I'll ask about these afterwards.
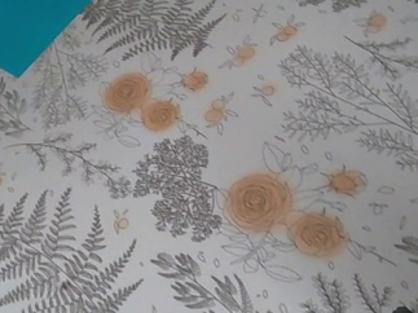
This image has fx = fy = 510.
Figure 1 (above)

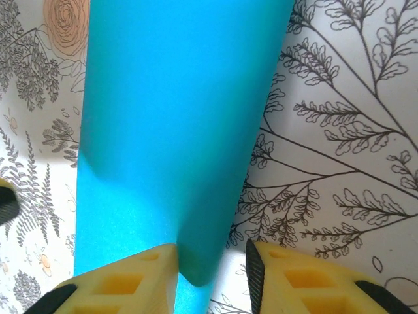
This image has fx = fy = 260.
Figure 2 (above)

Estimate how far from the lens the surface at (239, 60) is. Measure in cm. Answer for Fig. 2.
7.2 centimeters

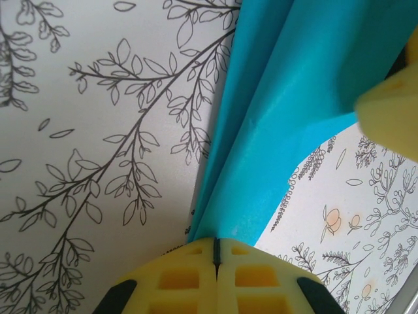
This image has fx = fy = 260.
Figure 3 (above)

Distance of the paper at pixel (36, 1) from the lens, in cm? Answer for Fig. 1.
50.8 centimeters

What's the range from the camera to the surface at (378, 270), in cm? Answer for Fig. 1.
29.3 centimeters

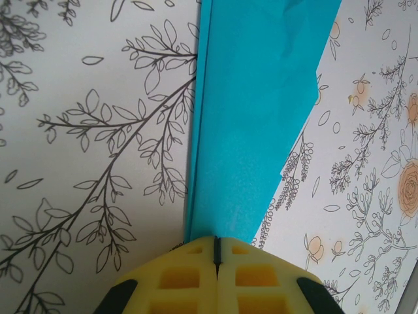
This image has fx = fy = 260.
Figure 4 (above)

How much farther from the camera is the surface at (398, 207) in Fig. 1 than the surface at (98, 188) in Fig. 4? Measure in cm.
23.4 centimeters

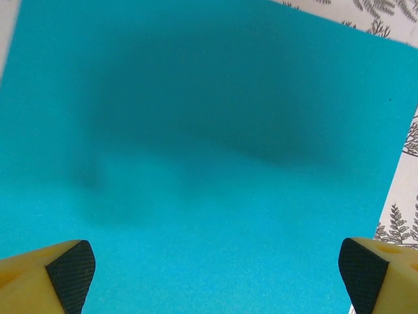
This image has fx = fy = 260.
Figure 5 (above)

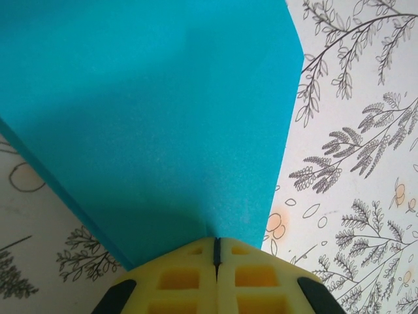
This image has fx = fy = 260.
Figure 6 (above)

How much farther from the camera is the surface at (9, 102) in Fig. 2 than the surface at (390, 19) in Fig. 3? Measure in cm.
7.8 centimeters

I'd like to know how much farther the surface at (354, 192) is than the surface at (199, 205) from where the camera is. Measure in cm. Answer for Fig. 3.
4.3 centimeters

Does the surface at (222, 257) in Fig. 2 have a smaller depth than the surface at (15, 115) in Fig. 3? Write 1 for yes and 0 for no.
0

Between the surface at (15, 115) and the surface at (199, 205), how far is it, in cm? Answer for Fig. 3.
5.8 centimeters

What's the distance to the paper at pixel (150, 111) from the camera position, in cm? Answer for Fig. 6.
7.7 centimeters

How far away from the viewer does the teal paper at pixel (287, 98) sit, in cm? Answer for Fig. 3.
8.8 centimeters

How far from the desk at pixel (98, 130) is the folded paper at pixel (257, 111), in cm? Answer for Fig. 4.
5.9 centimeters

